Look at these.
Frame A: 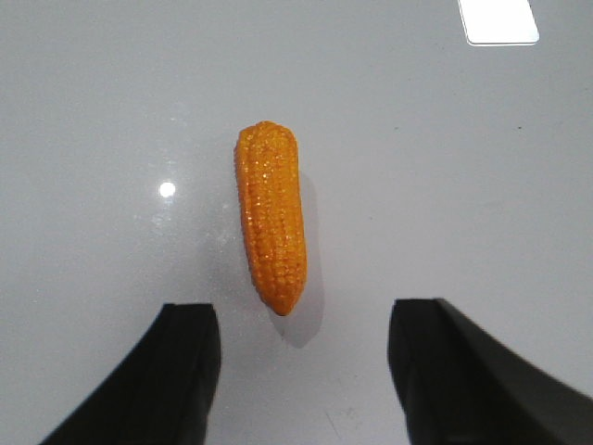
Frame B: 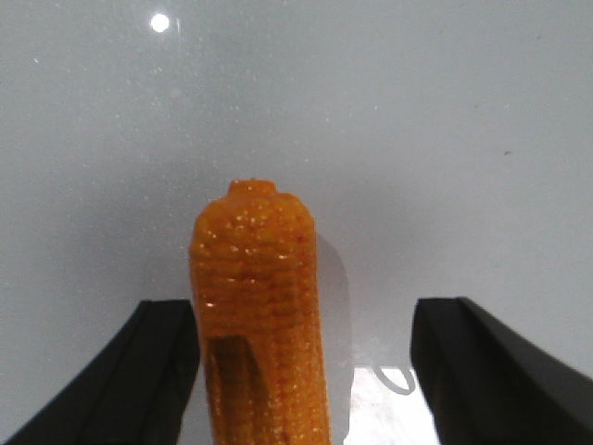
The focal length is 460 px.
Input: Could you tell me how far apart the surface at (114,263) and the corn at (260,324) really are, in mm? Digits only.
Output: 82
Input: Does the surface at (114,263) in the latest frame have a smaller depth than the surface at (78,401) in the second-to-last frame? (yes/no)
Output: yes
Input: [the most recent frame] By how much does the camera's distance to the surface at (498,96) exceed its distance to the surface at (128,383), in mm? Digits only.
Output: 109
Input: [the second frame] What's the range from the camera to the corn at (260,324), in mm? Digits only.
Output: 140
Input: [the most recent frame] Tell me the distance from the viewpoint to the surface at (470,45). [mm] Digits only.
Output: 194
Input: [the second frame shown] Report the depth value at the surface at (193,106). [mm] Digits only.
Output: 194
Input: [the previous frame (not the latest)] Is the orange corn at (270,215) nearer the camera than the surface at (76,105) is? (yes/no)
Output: yes
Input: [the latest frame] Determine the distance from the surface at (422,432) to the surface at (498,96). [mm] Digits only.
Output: 140
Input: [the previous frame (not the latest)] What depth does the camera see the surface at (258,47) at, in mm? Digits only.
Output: 409
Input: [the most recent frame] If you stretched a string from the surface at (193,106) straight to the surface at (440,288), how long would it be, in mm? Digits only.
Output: 127
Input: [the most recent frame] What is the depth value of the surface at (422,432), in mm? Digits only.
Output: 183
